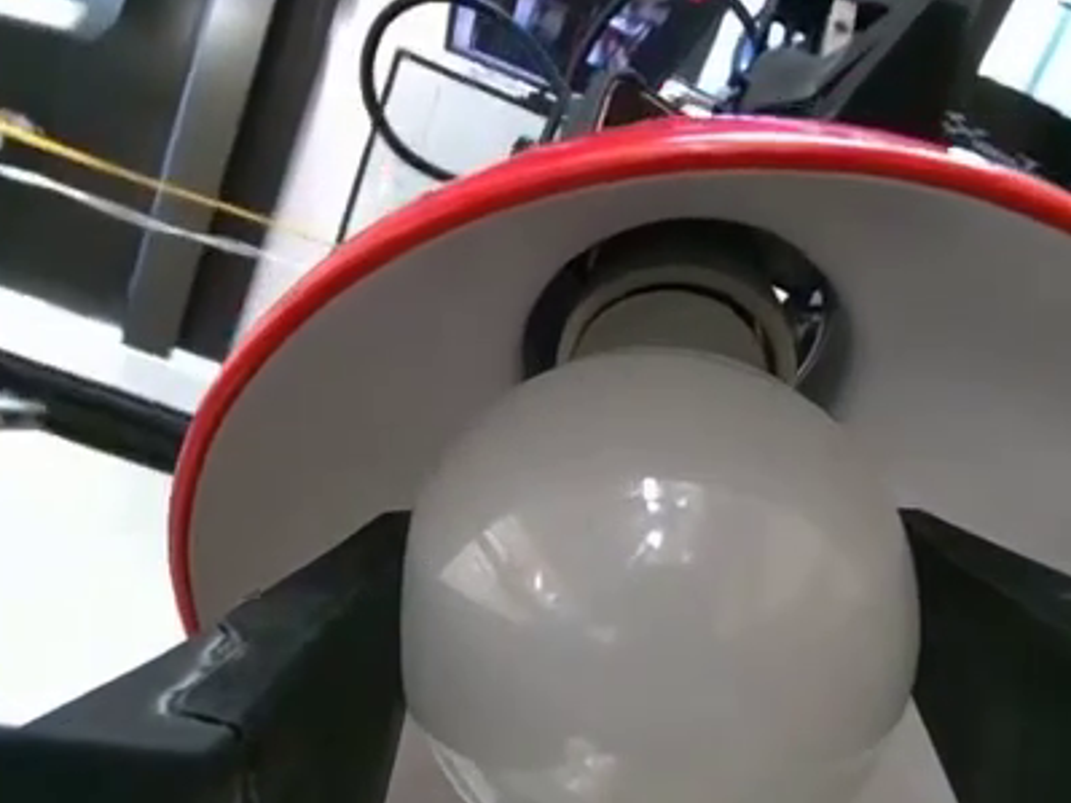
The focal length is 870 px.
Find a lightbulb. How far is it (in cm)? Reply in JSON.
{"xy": [658, 637], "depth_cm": 8.2}
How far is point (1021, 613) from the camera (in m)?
0.076
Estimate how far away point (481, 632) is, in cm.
8.4
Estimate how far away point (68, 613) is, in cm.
288.5
